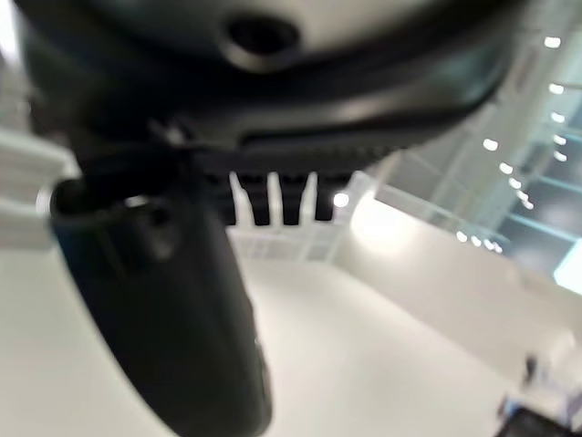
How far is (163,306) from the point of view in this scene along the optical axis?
55mm

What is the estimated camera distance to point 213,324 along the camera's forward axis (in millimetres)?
62

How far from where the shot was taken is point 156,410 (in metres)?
0.07

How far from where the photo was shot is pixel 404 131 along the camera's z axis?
0.06 meters

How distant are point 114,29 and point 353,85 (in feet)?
0.12

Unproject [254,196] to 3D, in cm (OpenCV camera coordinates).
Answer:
(-1.7, -1.0, 12.5)

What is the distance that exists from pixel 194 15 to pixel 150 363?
0.07m

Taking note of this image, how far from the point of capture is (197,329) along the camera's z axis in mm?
60

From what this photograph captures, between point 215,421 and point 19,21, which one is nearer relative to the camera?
point 19,21

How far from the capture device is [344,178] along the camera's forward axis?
12.1 centimetres

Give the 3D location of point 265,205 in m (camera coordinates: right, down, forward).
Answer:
(-0.012, -0.006, 0.131)

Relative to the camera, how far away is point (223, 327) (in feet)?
0.21

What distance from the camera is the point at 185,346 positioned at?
0.06 metres

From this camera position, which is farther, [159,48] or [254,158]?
[254,158]

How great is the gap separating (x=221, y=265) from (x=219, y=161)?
24 mm

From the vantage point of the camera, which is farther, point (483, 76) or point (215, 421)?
point (215, 421)

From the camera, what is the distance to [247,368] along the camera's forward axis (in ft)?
0.24

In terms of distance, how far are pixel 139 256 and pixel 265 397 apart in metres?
0.07

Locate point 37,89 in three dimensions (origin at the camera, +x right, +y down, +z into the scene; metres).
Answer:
(-0.040, -0.020, 0.044)
